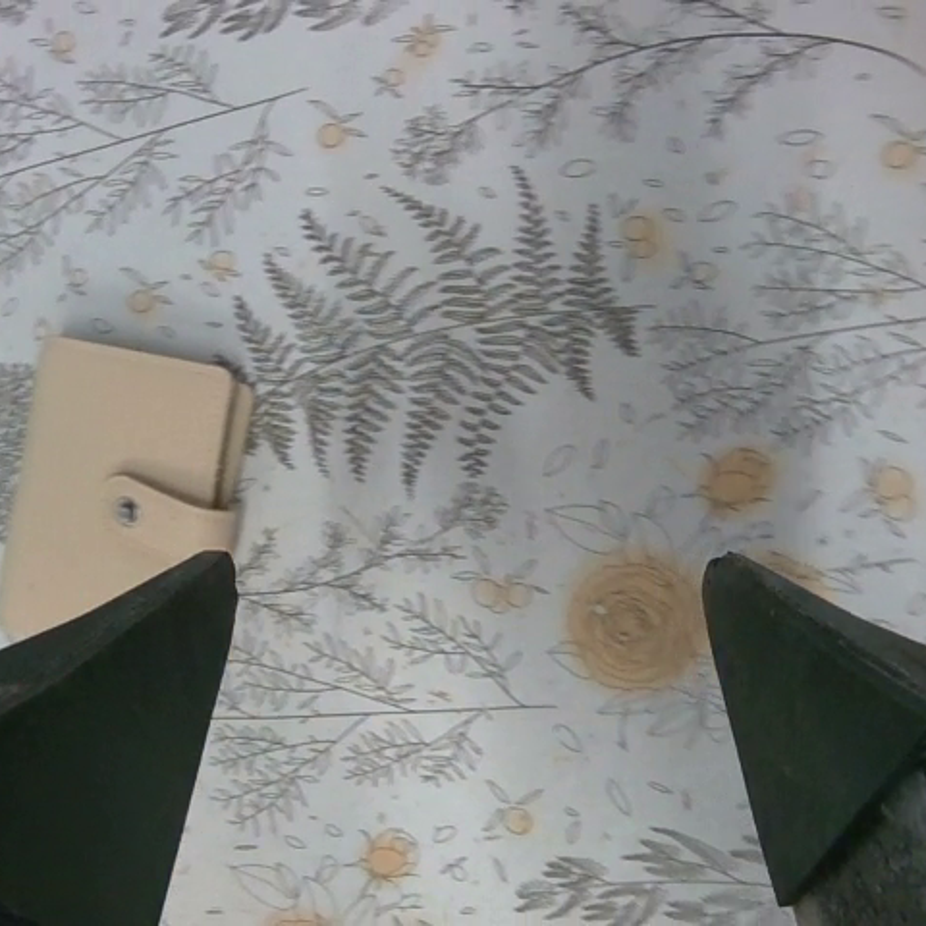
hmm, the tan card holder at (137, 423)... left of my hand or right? Left.
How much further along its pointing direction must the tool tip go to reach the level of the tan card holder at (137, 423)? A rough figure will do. About 4 inches.
